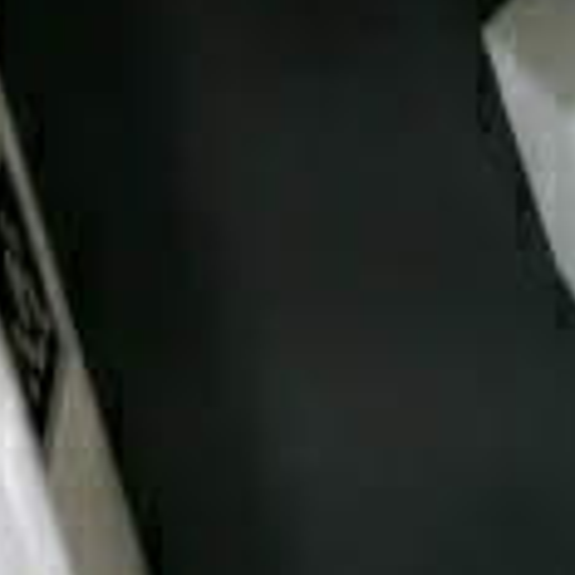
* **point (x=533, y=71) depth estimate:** 117 millimetres
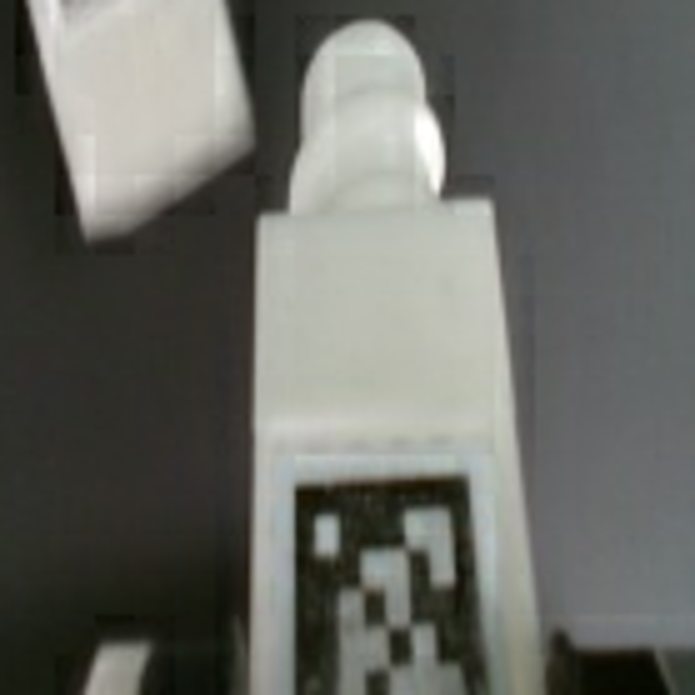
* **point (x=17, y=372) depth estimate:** 165 millimetres
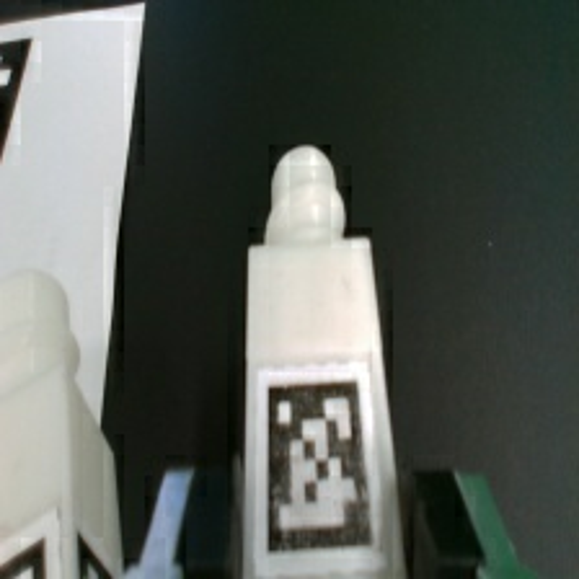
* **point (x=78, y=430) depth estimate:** 97 millimetres
